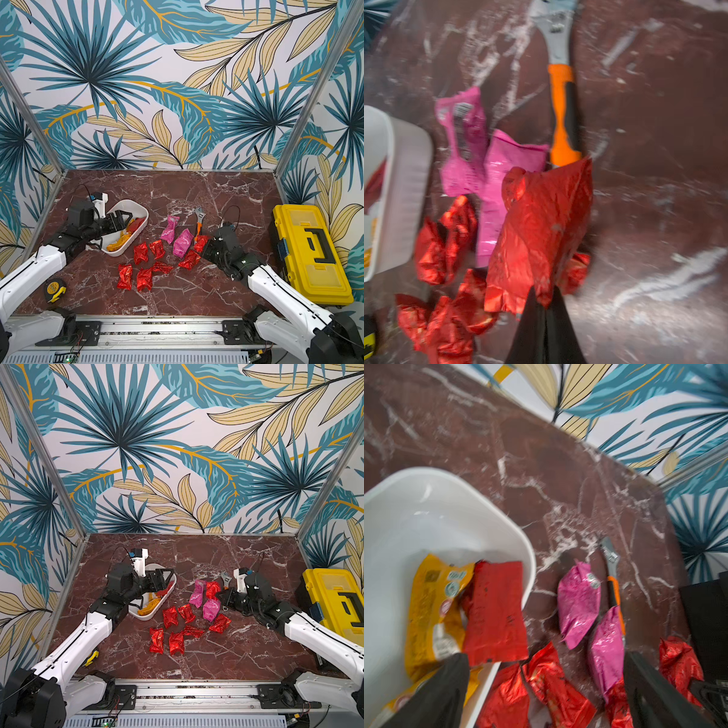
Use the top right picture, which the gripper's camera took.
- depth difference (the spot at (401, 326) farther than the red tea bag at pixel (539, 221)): 20.4 cm
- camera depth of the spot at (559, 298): 8.3 cm
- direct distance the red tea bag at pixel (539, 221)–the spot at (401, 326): 34.2 cm
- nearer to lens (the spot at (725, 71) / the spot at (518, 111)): the spot at (725, 71)
